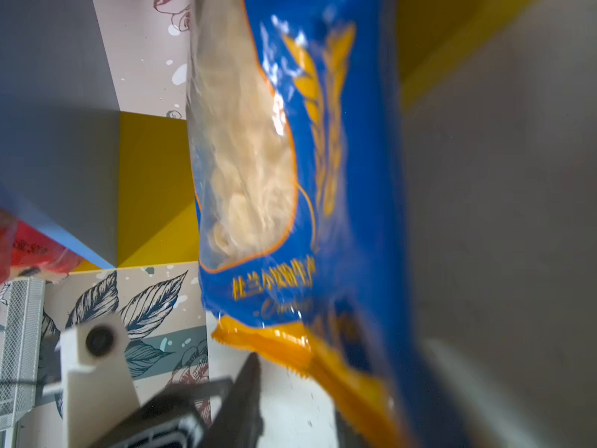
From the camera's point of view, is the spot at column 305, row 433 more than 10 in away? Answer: nope
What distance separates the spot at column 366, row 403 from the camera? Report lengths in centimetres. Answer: 6.9
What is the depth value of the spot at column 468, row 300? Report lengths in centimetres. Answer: 7.3
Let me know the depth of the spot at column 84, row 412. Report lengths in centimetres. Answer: 15.6
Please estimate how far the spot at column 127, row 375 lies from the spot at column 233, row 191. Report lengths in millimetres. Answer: 172
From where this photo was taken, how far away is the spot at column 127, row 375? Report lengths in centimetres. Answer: 18.7
